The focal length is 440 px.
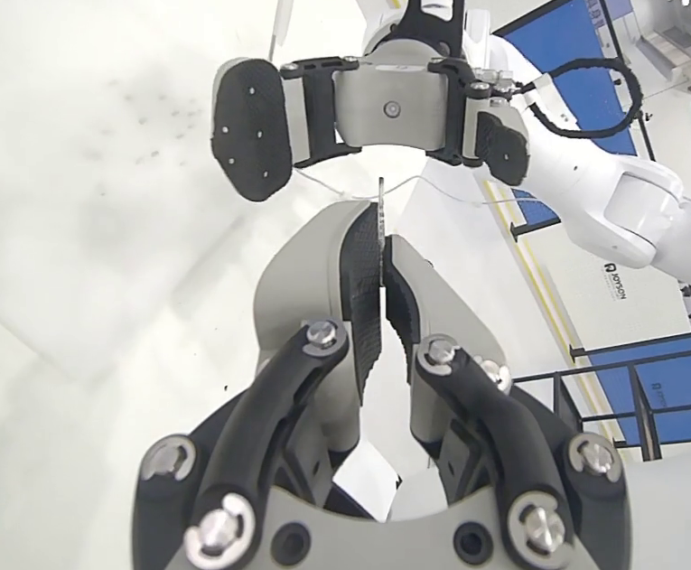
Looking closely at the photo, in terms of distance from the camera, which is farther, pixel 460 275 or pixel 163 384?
pixel 460 275

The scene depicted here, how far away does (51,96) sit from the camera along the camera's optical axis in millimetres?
267

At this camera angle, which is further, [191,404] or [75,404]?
[191,404]

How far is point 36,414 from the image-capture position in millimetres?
241

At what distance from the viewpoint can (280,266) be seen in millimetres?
104

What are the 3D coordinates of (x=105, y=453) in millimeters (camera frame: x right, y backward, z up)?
(-136, -264, -96)

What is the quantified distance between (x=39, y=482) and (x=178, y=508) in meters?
0.22

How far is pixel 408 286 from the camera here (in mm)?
111

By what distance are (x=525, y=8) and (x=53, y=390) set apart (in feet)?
9.74

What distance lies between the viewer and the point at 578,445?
7.5 centimetres

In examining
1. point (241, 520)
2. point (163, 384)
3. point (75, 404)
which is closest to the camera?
point (241, 520)

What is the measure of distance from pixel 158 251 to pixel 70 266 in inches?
2.23

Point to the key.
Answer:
(381, 221)

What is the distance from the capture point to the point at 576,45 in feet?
7.83

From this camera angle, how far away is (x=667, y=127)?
5120 millimetres

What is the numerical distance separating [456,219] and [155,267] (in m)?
2.52

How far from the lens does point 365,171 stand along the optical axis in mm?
568

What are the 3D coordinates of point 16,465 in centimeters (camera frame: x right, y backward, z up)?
(-16.3, -23.0, -8.9)
